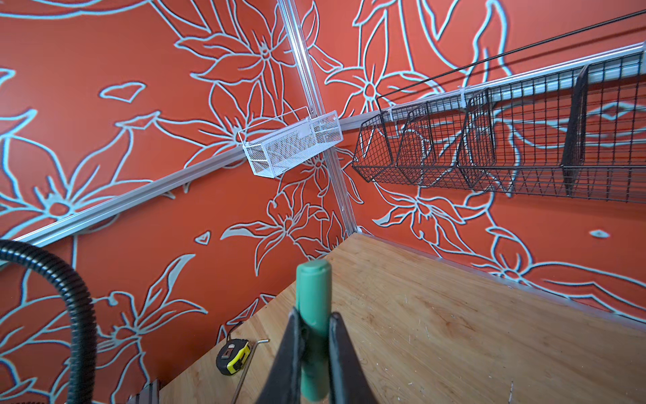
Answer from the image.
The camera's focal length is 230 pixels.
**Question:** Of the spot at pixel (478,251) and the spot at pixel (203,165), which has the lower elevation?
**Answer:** the spot at pixel (478,251)

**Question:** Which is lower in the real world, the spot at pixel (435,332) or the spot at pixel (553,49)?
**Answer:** the spot at pixel (435,332)

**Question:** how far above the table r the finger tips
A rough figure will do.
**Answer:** 382 millimetres

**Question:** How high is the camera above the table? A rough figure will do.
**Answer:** 457 millimetres

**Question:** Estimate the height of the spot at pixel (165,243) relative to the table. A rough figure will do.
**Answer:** 289 millimetres

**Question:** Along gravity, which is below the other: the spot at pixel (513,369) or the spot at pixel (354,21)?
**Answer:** the spot at pixel (513,369)

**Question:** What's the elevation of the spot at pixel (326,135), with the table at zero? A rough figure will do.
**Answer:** 383 millimetres

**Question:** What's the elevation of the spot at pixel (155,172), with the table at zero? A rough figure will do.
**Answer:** 447 millimetres

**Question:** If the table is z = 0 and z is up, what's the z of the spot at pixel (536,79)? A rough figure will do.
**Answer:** 390 millimetres

